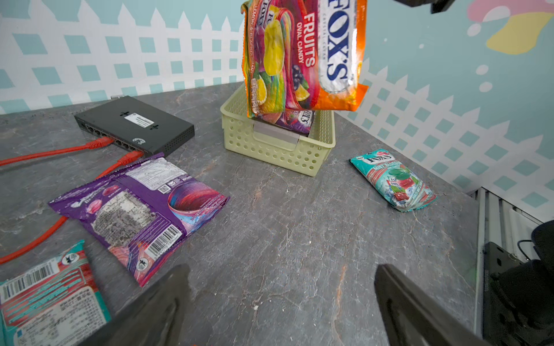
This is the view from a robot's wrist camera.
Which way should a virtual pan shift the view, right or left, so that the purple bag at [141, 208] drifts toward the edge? right
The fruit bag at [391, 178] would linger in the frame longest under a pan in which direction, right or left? right
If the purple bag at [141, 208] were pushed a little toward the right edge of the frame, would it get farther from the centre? no
